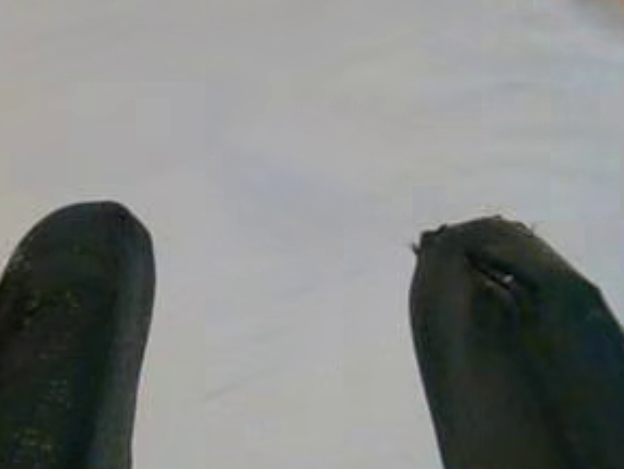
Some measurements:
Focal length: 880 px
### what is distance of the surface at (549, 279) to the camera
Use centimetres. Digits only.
8.2

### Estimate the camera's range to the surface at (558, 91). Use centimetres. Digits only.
45.7

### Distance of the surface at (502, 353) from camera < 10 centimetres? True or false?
True.

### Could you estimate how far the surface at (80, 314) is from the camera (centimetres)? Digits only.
7.3

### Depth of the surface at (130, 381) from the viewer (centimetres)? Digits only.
8.0

